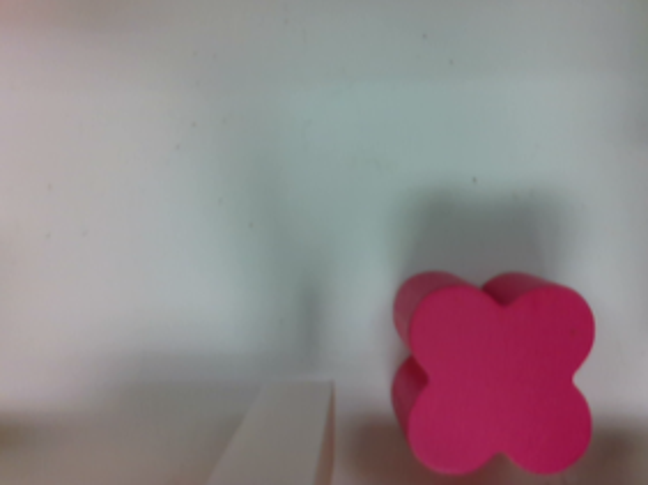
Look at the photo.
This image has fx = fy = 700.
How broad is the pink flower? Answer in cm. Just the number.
4.1

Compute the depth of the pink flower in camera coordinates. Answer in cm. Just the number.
14.8

